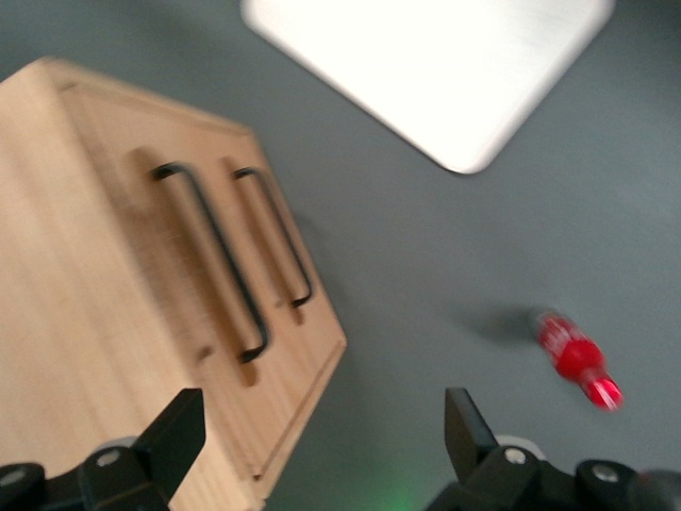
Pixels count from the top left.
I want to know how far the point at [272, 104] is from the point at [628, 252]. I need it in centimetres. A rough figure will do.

Around 52 cm, point to point.

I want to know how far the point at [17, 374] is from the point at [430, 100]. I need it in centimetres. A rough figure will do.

Around 52 cm, point to point.

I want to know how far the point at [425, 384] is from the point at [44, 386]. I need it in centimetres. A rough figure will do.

Around 47 cm, point to point.

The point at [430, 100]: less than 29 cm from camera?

Nope.

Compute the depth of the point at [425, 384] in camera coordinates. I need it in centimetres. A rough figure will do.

Maybe 61 cm.

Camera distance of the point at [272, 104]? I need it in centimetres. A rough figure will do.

58 cm, roughly.

